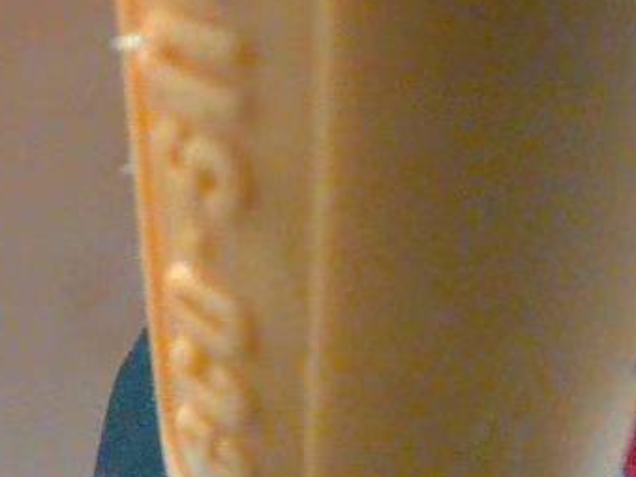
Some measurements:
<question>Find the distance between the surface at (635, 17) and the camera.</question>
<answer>About 4.6 centimeters.</answer>
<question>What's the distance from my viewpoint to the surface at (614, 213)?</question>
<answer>About 5.3 centimeters.</answer>
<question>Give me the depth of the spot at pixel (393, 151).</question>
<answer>About 5.0 centimeters.</answer>
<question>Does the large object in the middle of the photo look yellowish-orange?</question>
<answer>Yes, it does.</answer>
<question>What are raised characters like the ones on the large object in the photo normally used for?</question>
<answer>They are normally used to label or identify an item.</answer>
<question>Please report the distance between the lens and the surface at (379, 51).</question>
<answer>About 4.7 centimeters.</answer>
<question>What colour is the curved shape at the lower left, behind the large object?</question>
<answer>The curved shape is dark blue-green.</answer>
